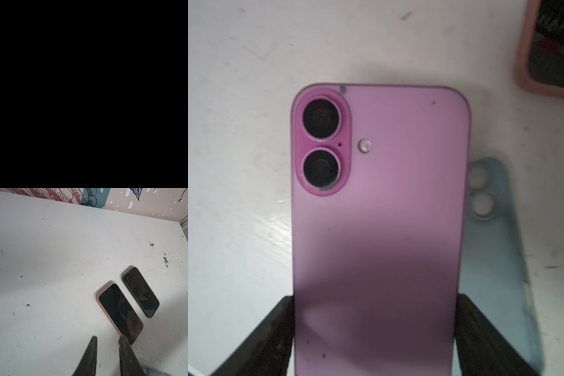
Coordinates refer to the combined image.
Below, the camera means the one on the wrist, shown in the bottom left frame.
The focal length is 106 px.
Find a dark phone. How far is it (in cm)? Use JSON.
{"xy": [140, 292], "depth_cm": 33.5}
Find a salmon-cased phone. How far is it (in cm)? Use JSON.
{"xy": [120, 313], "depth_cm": 28.0}
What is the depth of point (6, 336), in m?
0.182
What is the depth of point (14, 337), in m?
0.186
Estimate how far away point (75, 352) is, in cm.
22.0
